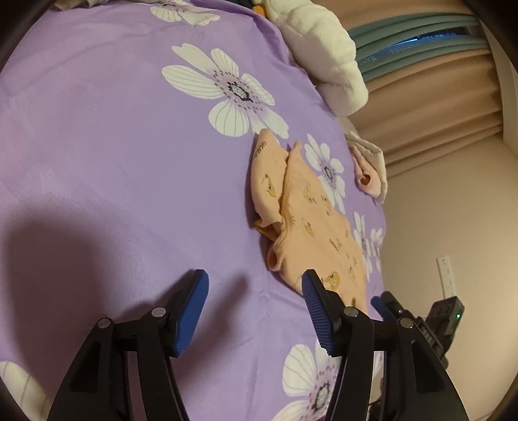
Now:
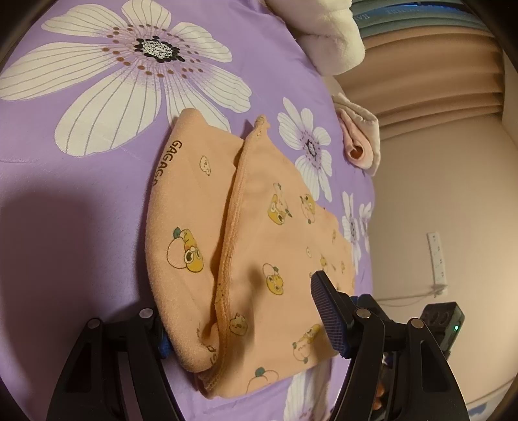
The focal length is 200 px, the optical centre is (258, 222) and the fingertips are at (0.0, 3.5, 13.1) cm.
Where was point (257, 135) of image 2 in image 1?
[296, 151]
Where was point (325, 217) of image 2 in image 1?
[340, 219]
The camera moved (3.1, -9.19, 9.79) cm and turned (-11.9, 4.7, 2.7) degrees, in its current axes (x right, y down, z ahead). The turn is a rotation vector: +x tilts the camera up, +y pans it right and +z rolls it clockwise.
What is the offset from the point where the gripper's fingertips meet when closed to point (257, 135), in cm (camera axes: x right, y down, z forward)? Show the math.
Same point in image 1: (296, 151)
Lens distortion: small
With the camera's turn undone = (296, 151) rotated by (11.9, -4.7, -2.7) degrees = (278, 99)
Shift in y = 99 - 135 = -36 px
Pixels from centre = 99 - 222 = -123 px
Depth = (focal length × move down - pixels from centre × move ahead) / shift = (200 × (-9.19) - (-123) × 9.79) / (-36) = (-1838 - (-1204.17)) / (-36) = -633.83 / (-36) = 17.6 cm
Right of the camera ≈ 0.0 cm
Down from the camera ≈ -8.2 cm
Offset = (right, down, depth) - fingertips = (0.0, -8.2, 17.6) - (0.0, 3.5, 13.1) = (0.0, -11.7, 4.5) cm
Between the fingers? no
